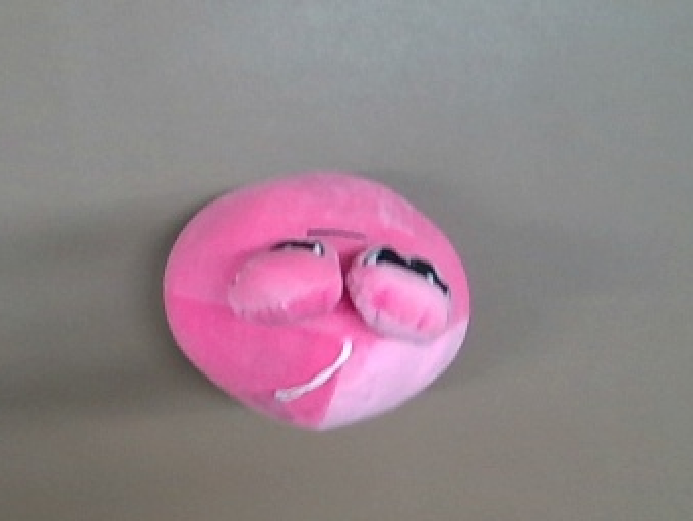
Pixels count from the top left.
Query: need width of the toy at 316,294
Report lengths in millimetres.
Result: Approximately 163mm.
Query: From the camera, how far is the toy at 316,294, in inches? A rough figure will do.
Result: 14in.
